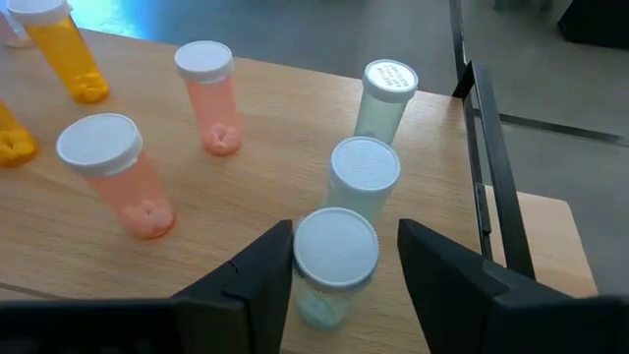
- Viewing the camera frame through a mirror by mistake, on which side of the gripper would the bottle at (x=42, y=15) seem to be, right or left?
(a) left (b) right
- b
- After applying np.flipud to the image, which would appear higher, the bottle at (x=42, y=15) or the white cap at (x=99, y=143)?
(a) the bottle (b) the white cap
- b
- Where would you grab the bottle at (x=42, y=15), its left or right side, to pull it out toward the nearest side edge of the image?
(a) right (b) left
- b
- If the white cap at (x=99, y=143) were shoved to the left across the picture, would it head toward the middle or the edge?
(a) the edge (b) the middle
- a
